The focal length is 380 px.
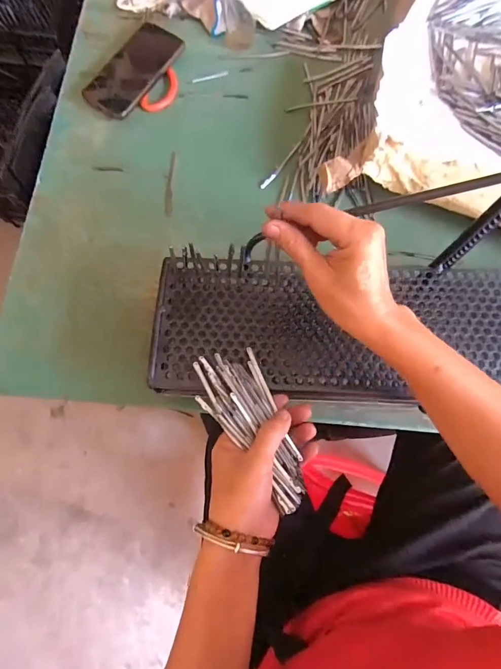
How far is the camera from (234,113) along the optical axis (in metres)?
0.573

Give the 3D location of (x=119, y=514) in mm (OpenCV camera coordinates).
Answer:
(-343, 470, 1005)

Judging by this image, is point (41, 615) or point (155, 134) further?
point (41, 615)

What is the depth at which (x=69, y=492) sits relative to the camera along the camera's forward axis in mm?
994

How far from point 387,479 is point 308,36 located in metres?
0.684

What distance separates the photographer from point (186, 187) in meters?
0.537

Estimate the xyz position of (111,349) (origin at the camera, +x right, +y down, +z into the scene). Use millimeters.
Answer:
(-170, 18, 469)

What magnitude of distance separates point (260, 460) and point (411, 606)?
0.683 ft

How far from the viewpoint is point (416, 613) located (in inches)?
13.68

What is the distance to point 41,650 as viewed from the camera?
0.941 m

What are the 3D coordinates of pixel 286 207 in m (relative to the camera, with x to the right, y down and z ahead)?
(0.028, -0.098, 0.297)

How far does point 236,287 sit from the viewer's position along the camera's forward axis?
408mm

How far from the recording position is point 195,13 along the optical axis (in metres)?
0.613

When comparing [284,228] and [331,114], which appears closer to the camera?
[284,228]

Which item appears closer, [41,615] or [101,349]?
[101,349]

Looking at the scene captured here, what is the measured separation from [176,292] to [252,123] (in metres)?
0.324

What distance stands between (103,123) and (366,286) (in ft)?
1.602

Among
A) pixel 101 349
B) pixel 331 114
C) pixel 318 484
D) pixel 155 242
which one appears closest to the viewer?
pixel 101 349

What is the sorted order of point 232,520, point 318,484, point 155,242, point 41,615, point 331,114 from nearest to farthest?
point 232,520 → point 155,242 → point 331,114 → point 318,484 → point 41,615

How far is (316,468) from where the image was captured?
31.33 inches

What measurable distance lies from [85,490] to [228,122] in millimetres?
929

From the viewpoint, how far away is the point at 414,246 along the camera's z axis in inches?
20.22

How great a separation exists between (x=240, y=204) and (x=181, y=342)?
241 millimetres
